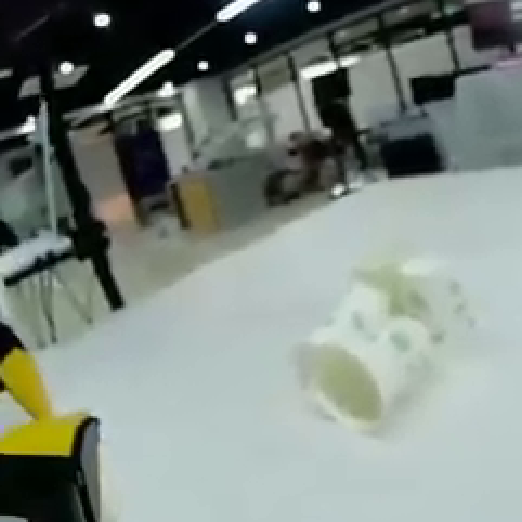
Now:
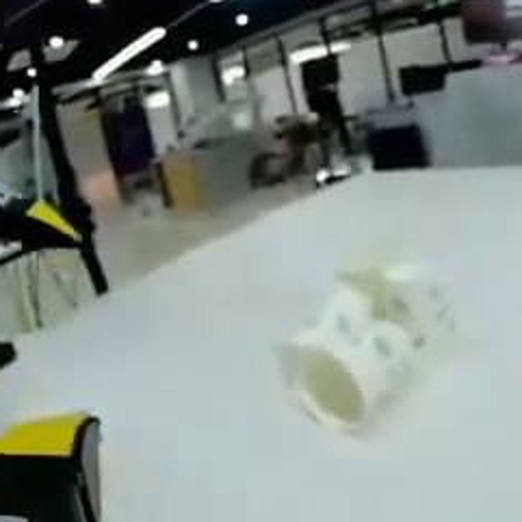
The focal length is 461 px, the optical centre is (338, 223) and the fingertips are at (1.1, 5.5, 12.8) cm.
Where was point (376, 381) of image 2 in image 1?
[394, 378]
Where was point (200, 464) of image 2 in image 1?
[212, 469]
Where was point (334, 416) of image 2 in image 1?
[351, 417]
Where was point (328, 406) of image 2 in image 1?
[345, 406]
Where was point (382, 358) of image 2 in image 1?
[400, 353]
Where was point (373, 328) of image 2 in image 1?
[390, 324]
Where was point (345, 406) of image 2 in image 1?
[363, 405]
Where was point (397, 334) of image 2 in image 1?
[415, 328]
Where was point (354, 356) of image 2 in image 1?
[370, 353]
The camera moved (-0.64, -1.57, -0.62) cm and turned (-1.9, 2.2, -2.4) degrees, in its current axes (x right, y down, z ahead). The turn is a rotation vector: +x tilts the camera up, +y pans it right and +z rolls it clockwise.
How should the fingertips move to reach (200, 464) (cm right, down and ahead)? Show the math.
Match in image 1: (212, 469)
Lens distortion: too large to triangulate
Depth by eye ≈ 31.2 cm
Right of the camera ≈ -10.8 cm
Down from the camera ≈ 18.8 cm
From the fingertips = (right, down, depth) - fingertips = (-10.8, 18.8, 31.2) - (1.1, 5.5, 12.8) = (-11.9, 13.3, 18.4) cm
Between the fingers? no
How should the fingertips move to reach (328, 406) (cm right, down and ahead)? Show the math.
Match in image 1: (345, 406)
Lens distortion: small
Corrected for the turn = (345, 406) rotated by (1.9, -2.2, 2.4) degrees = (320, 388)
Shift in y = 388 - 406 = -18 px
Pixels from centre = 388 - 223 = 165 px
Depth = (focal length × move down - pixels from centre × move ahead) / shift = (461 × (-1.57) - 165 × (-0.62)) / (-18) = (-723.77 - (-102.3)) / (-18) = -621.47 / (-18) = 34.5 cm
Right of the camera ≈ -0.8 cm
Down from the camera ≈ 14.5 cm
From the fingertips = (right, down, depth) - fingertips = (-0.8, 14.5, 34.5) - (1.1, 5.5, 12.8) = (-1.9, 9.0, 21.7) cm
Between the fingers? no
